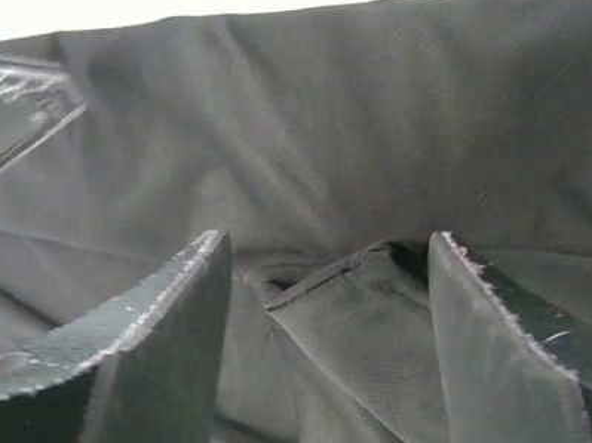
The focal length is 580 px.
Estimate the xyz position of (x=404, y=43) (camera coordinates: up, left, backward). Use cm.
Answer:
(5.4, -3.2, -16.8)

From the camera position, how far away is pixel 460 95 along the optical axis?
16.1 cm

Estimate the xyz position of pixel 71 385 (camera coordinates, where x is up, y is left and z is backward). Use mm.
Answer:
(-22, 30, -74)

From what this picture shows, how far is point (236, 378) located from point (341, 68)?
121 millimetres

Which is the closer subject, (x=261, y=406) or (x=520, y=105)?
(x=520, y=105)

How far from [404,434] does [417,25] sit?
12.8 cm

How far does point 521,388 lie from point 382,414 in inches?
4.14

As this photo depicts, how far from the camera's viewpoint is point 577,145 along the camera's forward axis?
14.8 centimetres

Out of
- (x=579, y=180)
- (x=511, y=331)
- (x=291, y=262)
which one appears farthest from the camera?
(x=291, y=262)

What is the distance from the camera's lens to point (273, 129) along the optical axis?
8.06 inches

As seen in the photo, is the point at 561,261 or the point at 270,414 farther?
the point at 270,414

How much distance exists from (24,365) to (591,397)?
7.5cm

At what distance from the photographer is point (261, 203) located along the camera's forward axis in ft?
0.69

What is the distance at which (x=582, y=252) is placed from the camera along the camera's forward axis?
151 mm

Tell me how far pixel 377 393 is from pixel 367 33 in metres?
0.12

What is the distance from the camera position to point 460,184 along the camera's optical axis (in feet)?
0.55

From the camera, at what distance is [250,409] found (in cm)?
21.8

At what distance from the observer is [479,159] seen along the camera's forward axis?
0.16 meters

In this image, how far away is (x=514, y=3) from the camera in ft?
0.51

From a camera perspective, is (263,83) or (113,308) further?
(263,83)

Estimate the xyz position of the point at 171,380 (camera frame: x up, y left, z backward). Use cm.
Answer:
(-3.0, 2.4, -10.6)

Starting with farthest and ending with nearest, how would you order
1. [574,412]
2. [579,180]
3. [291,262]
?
[291,262], [579,180], [574,412]

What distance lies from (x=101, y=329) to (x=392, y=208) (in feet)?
0.37
